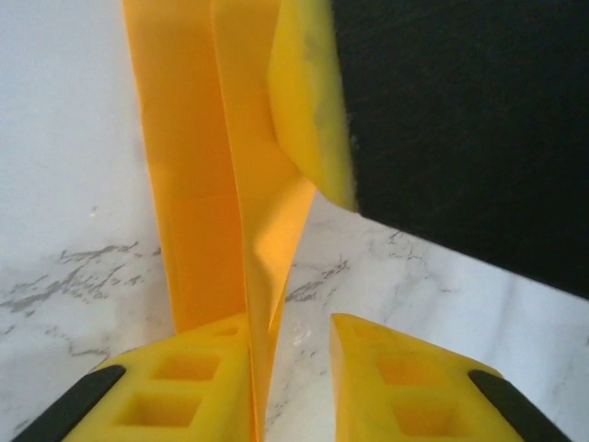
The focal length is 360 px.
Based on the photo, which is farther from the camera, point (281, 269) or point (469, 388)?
point (281, 269)

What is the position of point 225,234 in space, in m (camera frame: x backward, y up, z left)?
(-0.090, -0.004, 0.017)

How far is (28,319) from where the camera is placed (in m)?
0.071

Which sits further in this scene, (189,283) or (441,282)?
(441,282)

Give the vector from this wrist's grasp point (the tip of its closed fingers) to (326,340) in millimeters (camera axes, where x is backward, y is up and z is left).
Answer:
(-11, -6, -9)

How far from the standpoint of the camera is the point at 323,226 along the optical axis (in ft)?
0.354

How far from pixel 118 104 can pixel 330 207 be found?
6.3cm

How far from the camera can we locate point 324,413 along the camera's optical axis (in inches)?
4.13

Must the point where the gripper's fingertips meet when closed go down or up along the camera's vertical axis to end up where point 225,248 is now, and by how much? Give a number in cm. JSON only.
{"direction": "up", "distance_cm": 2.2}

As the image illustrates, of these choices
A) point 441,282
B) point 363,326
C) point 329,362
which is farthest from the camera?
point 441,282

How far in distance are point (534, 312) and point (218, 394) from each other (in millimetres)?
164

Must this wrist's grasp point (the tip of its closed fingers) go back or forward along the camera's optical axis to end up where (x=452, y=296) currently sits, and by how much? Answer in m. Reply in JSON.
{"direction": "forward", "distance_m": 0.041}

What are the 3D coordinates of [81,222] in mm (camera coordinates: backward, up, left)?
(-77, -1, 45)

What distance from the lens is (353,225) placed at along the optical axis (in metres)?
0.114

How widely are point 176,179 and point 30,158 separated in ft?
0.095

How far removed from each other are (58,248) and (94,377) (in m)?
0.029

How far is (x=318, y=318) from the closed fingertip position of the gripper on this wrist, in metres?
0.012

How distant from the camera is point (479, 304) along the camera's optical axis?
0.144 m

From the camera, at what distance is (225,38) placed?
3.46 inches

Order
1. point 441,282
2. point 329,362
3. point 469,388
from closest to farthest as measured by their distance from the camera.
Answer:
point 469,388
point 329,362
point 441,282

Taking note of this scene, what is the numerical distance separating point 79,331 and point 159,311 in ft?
0.054

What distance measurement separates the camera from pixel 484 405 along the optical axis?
5.4cm

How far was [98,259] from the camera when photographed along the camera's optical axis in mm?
78

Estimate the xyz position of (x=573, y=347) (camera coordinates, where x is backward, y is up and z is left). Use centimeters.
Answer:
(-18.1, -6.5, -14.3)

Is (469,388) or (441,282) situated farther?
(441,282)

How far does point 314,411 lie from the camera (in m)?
0.103

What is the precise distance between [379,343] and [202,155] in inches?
2.32
